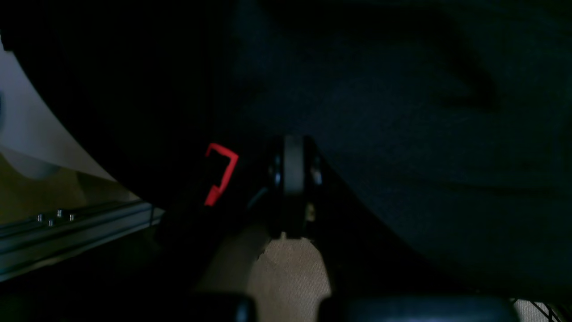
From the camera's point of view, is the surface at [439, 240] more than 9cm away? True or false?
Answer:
True.
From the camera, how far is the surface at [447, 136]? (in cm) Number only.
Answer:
16.5
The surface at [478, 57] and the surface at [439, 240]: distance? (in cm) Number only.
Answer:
12.6
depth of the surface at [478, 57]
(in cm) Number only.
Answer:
15.5
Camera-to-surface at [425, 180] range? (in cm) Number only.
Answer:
17.3
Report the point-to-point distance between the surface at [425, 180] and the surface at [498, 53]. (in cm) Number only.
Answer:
9.1
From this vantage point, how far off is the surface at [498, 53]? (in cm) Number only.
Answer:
15.1
